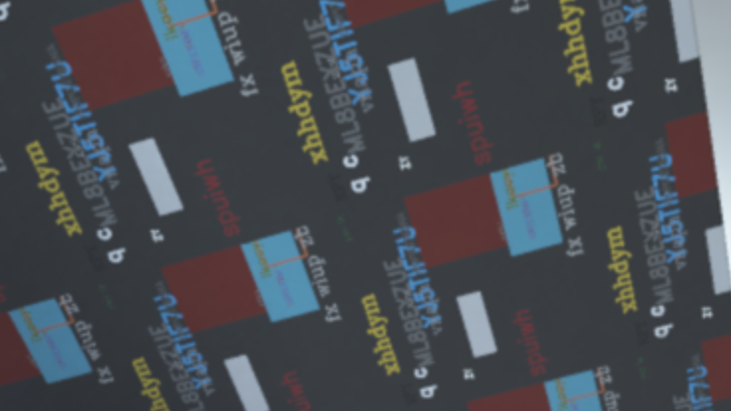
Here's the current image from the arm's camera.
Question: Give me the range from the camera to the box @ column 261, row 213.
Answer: 189 mm

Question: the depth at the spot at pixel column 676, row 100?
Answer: 181 mm

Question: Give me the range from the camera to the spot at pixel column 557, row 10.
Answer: 173 mm

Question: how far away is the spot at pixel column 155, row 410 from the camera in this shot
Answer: 208 mm

